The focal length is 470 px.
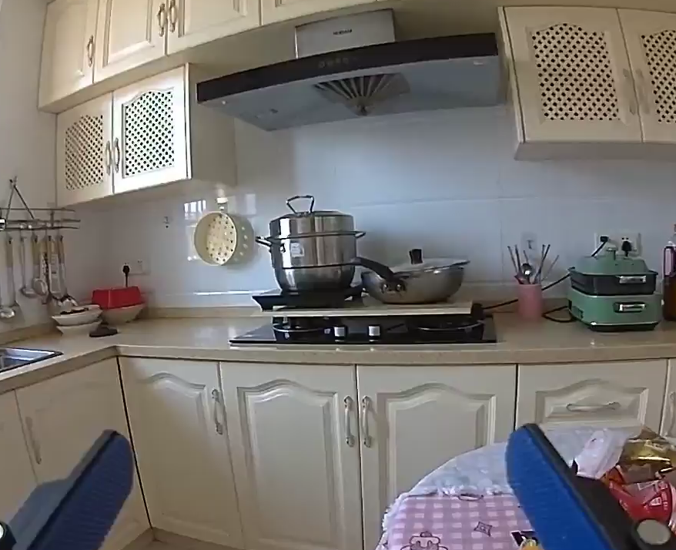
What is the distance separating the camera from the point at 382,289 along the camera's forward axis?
131.3 centimetres

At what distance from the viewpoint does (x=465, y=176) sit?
1.598 meters

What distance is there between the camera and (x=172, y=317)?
6.404 feet

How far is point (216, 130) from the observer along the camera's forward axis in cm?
173.0

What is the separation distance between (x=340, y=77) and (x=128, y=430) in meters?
1.297

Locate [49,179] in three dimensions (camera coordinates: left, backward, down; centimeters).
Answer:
(124.3, -176.1, -43.0)

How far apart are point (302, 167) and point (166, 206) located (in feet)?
2.153

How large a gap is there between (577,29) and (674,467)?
4.040 ft

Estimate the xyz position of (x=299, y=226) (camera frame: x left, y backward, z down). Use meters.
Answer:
(0.115, -1.434, -0.146)

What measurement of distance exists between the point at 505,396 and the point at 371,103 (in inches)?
38.99

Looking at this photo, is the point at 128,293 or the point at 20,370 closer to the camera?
the point at 20,370

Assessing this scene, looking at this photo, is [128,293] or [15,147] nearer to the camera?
[15,147]

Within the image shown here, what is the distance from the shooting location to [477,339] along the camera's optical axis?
1.192 m

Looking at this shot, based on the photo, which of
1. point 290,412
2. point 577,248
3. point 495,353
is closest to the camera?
point 495,353

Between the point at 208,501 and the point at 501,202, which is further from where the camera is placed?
the point at 501,202

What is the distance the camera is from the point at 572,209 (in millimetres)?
1487

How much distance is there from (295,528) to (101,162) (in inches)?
60.54

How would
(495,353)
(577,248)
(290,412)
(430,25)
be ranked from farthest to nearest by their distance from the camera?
1. (577,248)
2. (430,25)
3. (290,412)
4. (495,353)

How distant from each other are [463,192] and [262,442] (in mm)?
1053

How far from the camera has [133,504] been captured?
1.397m

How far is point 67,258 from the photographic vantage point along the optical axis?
1.844 m

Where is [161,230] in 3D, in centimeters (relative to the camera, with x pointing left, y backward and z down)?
(78.0, -200.1, -20.2)

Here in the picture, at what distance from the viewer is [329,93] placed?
54.85 inches
